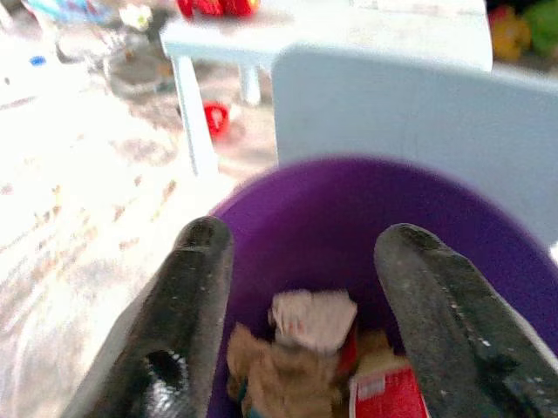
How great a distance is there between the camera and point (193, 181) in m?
1.107

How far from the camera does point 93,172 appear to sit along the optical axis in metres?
1.163

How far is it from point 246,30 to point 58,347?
2.789 ft

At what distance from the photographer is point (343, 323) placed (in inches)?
16.67

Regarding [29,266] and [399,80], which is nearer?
[399,80]

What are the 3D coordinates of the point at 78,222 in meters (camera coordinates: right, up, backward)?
(-0.602, -0.032, -1.042)

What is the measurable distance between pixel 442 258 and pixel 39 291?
3.562 feet

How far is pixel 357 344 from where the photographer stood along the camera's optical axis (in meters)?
0.427

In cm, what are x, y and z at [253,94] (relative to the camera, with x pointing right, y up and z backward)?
(-10.9, 45.2, -136.1)

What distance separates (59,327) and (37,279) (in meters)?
0.167

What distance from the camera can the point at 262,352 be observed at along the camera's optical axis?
369mm

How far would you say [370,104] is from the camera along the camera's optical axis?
381 mm

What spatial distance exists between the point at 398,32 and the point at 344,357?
650 millimetres

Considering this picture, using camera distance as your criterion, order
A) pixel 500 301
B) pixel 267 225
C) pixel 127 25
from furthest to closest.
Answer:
pixel 127 25, pixel 267 225, pixel 500 301

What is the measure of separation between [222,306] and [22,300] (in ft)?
3.520

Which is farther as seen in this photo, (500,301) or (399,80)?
(399,80)

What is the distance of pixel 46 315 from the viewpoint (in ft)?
2.871

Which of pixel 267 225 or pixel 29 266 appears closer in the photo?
pixel 267 225

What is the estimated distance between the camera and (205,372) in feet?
0.219

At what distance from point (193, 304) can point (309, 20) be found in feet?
2.796

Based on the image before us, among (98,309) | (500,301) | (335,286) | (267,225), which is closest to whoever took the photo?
(500,301)

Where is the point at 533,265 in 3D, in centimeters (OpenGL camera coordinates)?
(19.4, -4.1, -27.1)

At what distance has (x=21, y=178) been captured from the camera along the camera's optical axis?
1.173 meters
